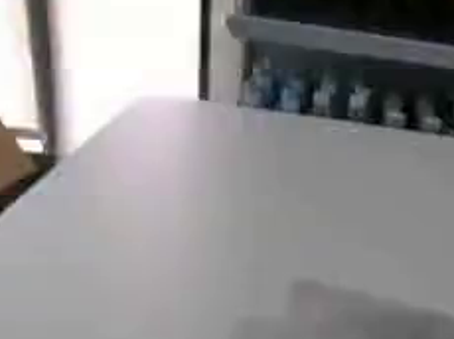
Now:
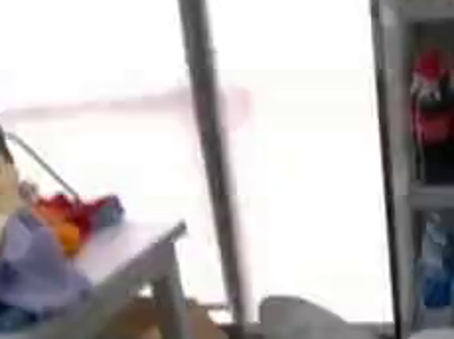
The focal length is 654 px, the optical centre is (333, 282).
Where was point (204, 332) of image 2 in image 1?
[6, 155]
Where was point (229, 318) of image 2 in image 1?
[41, 147]
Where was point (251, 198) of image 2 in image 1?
[75, 13]
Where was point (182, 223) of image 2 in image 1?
out of view
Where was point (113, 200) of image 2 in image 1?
out of view
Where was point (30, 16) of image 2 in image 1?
out of view
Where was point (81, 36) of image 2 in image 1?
out of view
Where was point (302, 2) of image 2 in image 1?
out of view
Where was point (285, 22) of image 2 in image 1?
out of view
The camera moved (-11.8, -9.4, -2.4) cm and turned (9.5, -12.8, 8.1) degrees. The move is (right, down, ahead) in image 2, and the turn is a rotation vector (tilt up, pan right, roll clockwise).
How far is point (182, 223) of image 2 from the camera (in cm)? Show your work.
In image 1: out of view, so can't triangulate
Depth by eye: about 106.6 cm
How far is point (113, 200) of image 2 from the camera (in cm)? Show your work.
In image 1: out of view, so can't triangulate
Depth by eye: about 111.9 cm
